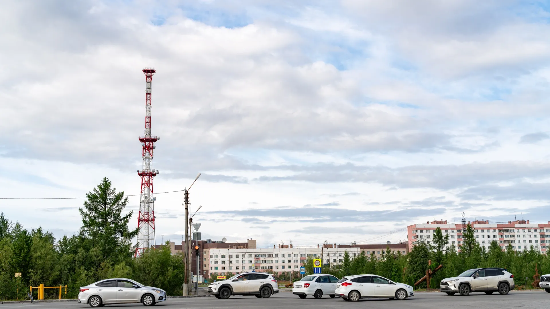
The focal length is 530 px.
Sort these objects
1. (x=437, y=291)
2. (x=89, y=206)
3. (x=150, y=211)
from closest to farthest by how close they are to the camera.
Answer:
(x=437, y=291) < (x=89, y=206) < (x=150, y=211)

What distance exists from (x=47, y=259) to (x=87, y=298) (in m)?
23.3

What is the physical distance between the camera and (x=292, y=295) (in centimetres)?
3991

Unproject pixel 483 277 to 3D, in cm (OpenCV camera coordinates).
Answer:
(1191, 703, 3030)

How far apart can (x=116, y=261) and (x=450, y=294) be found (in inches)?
1386

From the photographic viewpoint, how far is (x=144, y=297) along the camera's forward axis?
26.0 meters

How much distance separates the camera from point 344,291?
27.9m

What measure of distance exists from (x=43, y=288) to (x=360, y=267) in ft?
146

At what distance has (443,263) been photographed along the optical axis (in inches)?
2509

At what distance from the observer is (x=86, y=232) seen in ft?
189

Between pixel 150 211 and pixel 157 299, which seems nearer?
pixel 157 299

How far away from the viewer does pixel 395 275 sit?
205 feet

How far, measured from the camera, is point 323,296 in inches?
1475

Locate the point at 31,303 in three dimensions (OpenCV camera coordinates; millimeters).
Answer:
(-14148, 8695, 30953)

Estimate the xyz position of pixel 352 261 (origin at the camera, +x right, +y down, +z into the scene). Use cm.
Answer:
(1093, 1508, 7475)

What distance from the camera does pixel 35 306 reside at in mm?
26984

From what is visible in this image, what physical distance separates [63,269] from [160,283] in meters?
13.7

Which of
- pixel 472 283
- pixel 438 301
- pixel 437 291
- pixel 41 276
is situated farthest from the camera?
pixel 41 276

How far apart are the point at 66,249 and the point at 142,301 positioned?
32.2 metres

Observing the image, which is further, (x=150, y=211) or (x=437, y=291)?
(x=150, y=211)

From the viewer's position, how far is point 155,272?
60531mm

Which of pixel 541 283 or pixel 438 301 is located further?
pixel 541 283

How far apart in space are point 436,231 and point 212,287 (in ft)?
140
